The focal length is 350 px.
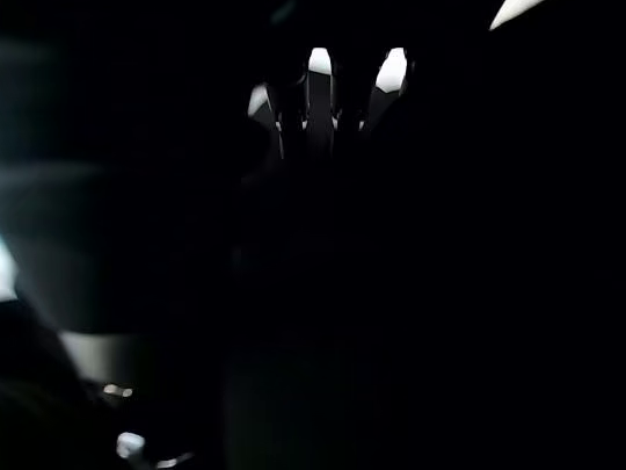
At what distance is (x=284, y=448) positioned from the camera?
83 millimetres

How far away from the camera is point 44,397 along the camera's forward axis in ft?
0.38

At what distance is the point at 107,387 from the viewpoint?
0.274 ft

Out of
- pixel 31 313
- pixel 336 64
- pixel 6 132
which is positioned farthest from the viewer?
pixel 31 313

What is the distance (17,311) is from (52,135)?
0.13 metres

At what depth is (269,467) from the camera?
3.27 inches

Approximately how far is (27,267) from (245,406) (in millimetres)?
62

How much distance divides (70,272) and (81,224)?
1.3 cm

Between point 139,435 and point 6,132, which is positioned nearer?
point 6,132

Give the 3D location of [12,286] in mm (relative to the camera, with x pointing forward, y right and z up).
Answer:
(127, -107, -18)

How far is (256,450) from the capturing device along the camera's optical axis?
0.279ft

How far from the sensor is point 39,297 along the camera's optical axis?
8.7cm

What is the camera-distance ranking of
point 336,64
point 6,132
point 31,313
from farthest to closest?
point 31,313 → point 336,64 → point 6,132

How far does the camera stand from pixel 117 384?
0.275 ft

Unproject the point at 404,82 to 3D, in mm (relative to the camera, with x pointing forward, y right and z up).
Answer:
(91, 24, 39)

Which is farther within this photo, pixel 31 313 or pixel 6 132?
pixel 31 313

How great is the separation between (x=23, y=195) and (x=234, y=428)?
0.07 meters

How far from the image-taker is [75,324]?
3.50 inches

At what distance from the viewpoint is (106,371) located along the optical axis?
8.2 cm

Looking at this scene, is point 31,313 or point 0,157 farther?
point 31,313

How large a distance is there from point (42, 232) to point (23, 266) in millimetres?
13

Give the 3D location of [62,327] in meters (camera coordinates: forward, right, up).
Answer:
(0.088, -0.062, -0.023)
